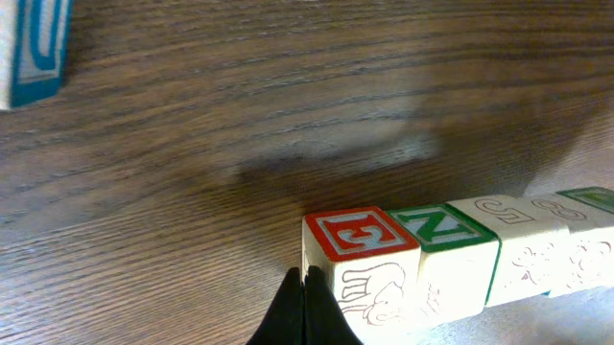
Given pixel (64, 69) and pixel (527, 73), return the one farther from the camera. Return JSON. -> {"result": "pixel (527, 73)"}
Looking at this photo, what's the depth of pixel (281, 306)? In inches, please. Return JSON. -> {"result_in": 3}
Judge whether pixel (91, 331) lies more than 6.2 inches away from the camera. Return JSON. -> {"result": false}
How far is pixel (102, 240) from me, looking through this camera? In inches, please. Return JSON. -> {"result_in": 3}
Depth to pixel (53, 288), please. In inches, please. Return JSON. -> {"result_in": 3}
So how far away from us is pixel (230, 55) in this picture? In inches, please. Return JSON. -> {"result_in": 3}
In three-dimensional space, how far apart are pixel (102, 240) and pixel (527, 73)? In inches, please. Return JSON. -> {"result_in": 7}
